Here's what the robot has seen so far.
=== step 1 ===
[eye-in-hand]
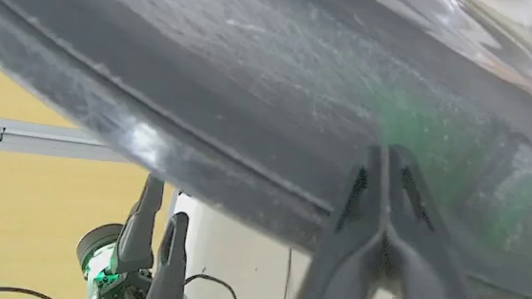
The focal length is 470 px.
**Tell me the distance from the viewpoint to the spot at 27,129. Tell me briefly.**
Somewhere near 104 cm.

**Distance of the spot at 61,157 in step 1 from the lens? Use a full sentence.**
The camera is 108 cm from the spot at 61,157 in step 1.

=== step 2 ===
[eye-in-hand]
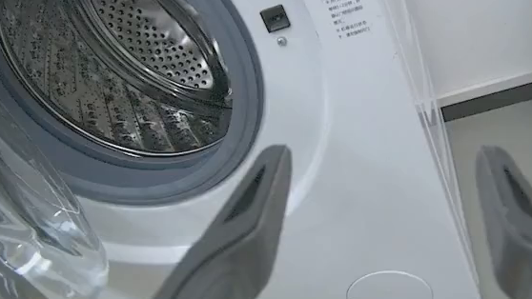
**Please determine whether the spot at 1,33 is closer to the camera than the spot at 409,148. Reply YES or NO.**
NO

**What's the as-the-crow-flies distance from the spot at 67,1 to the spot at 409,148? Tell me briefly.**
Approximately 64 cm.

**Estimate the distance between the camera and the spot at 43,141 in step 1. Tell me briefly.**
106 cm, roughly.

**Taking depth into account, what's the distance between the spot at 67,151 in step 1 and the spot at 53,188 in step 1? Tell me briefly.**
~8 cm

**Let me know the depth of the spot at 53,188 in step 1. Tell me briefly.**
It's about 107 cm away.

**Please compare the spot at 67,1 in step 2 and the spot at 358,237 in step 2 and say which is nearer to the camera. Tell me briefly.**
Pretty sure it's the spot at 358,237 in step 2.

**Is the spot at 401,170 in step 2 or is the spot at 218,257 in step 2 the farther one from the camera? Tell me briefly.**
The spot at 401,170 in step 2 is more distant.

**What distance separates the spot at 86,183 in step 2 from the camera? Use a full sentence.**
The camera is 61 cm from the spot at 86,183 in step 2.

